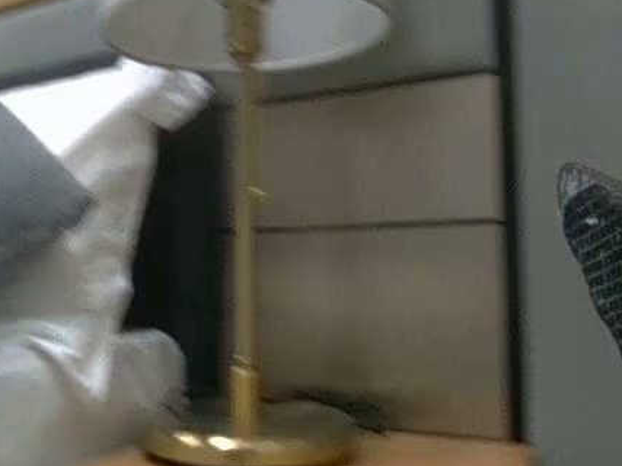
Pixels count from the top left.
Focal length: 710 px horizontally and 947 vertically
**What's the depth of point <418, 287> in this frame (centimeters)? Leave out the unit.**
80.8

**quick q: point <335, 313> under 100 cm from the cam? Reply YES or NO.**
YES

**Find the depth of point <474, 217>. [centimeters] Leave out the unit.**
78.1

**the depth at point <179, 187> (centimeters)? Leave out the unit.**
87.4

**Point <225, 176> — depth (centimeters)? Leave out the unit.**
88.3

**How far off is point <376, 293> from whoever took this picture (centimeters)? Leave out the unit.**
82.6

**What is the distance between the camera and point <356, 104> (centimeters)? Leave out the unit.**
82.5

